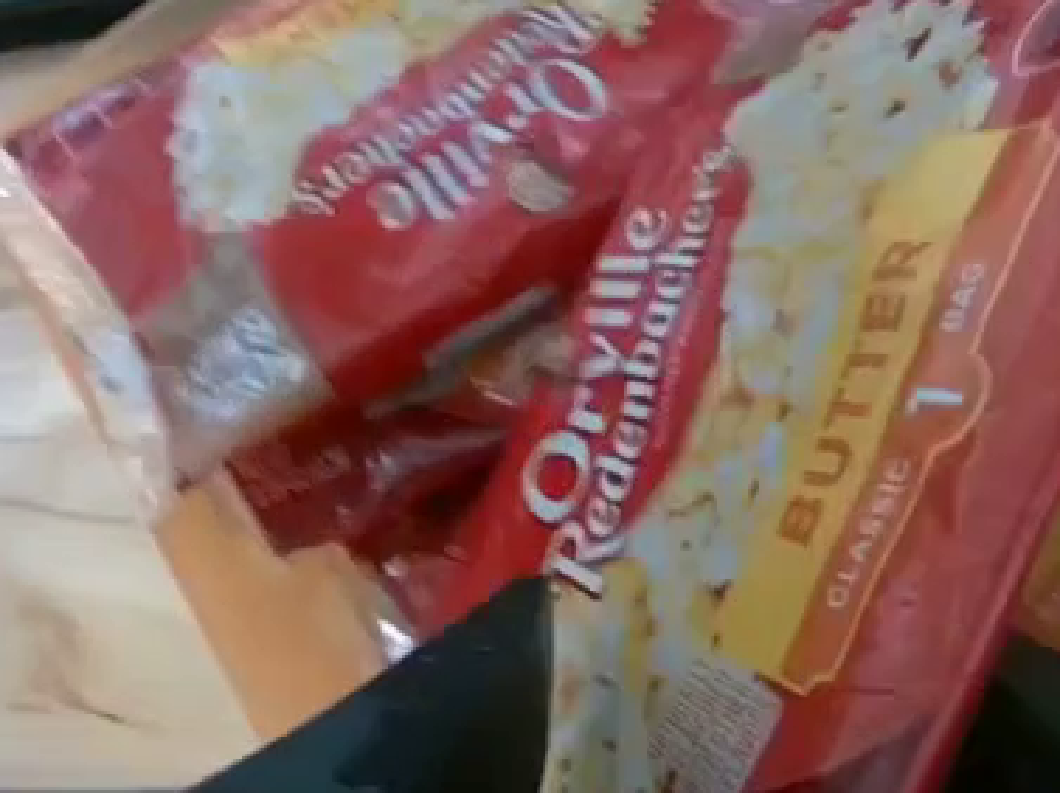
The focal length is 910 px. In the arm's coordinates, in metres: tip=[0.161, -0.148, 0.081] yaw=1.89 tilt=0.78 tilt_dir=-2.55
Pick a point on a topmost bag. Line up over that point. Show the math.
Topmost bag: at (853, 485)
Going straight down, the gripper lands at: (720, 613)
Gap right in the picture ≈ 0.017 m
Gap up in the picture ≈ 0.005 m
Picture right, in the arm's axes = (cos(yaw), sin(yaw)) = (cos(1.89), sin(1.89)) = (-0.314, 0.949)
Picture up, in the arm's axes = (-sin(yaw), cos(yaw)) = (-0.949, -0.314)
Move = gap right × picture right + gap up × picture up = 0.017 × (-0.314, 0.949) + 0.005 × (-0.949, -0.314) = (-0.010, 0.015) m
Target = tip + move = (0.161, -0.148) + (-0.010, 0.015) = (0.151, -0.133) m
Length of the move = √((-0.010)² + 0.015²) = 0.018 m
Lined up before moving (within 0.02 m)? 0.018 < 0.02, so yes
